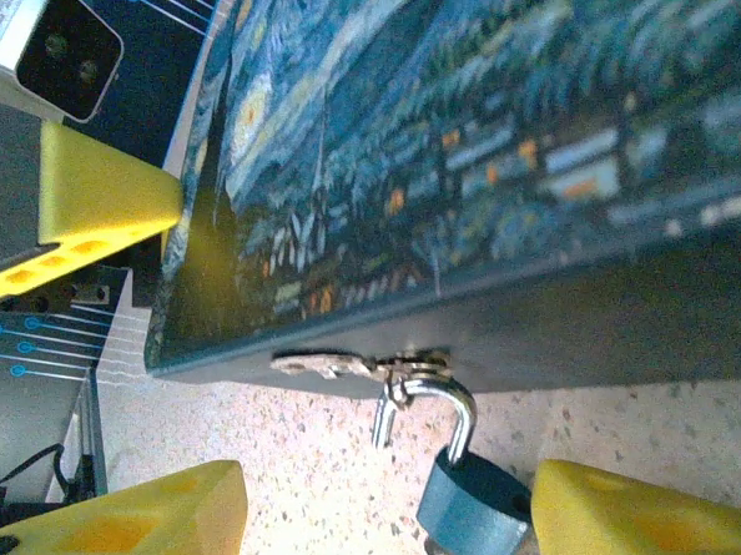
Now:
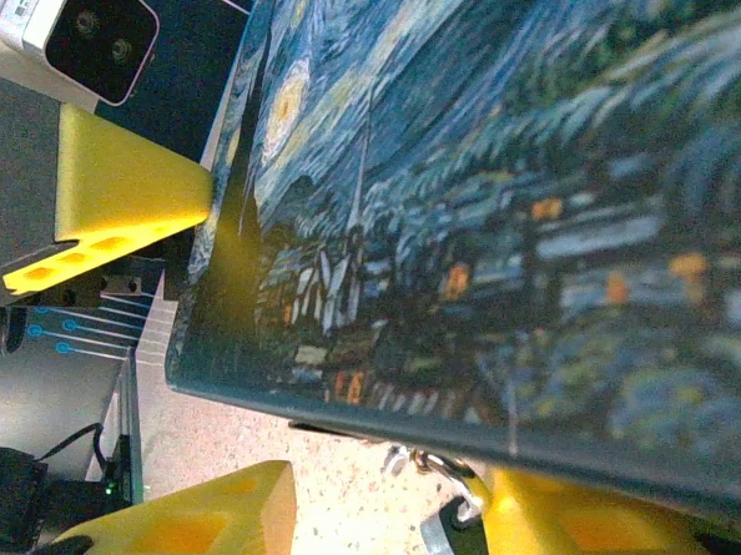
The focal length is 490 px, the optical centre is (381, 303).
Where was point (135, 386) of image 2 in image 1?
[96, 405]
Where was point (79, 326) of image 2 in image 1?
[35, 347]
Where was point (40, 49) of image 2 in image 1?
[11, 70]
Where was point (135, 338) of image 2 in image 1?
[95, 358]
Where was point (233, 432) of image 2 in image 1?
[202, 436]
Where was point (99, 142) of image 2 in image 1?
[81, 156]
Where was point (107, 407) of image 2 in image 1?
[67, 429]
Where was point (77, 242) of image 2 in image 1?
[59, 245]
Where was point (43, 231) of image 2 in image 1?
[25, 235]
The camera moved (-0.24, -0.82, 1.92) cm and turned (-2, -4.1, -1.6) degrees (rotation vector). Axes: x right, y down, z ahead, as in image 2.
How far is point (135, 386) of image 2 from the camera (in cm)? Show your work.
Match in image 1: (96, 405)
Lens distortion: small
Corrected for the turn = (96, 405) rotated by (2, 4.1, 1.6) degrees = (140, 377)
Disparity in y = 377 - 386 = -9 px, too small to triangulate
Estimated depth ≈ 62.6 cm
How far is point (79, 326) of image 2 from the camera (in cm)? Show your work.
Match in image 1: (35, 347)
Lens distortion: small
Corrected for the turn = (35, 347) rotated by (2, 4.1, 1.6) degrees = (85, 319)
Disparity in y = 319 - 326 = -7 px, too small to triangulate
Estimated depth ≈ 71.1 cm
